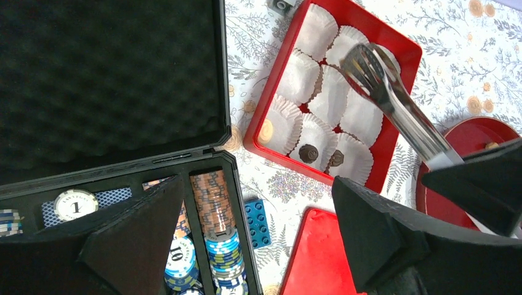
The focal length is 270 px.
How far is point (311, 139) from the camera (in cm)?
40.9
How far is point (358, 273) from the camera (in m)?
0.113
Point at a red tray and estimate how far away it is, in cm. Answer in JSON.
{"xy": [481, 130], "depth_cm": 51.9}
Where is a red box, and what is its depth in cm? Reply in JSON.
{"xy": [350, 15], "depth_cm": 40.4}
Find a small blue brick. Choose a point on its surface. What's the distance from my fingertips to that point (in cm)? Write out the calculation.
Where the fingertips would meet: at (258, 183), depth ≈ 14.9 cm
Small blue brick: at (254, 206), depth ≈ 36.2 cm
Ahead = object depth - fingertip depth = 36.2 - 14.9 = 21.3 cm
Right of the fingertips ≈ -0.8 cm
Down from the fingertips ≈ 5.8 cm
Straight-line distance = √(ahead² + right² + down²) = √(21.3² + (-0.8)² + 5.8²) = 22.1 cm
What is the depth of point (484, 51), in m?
0.537
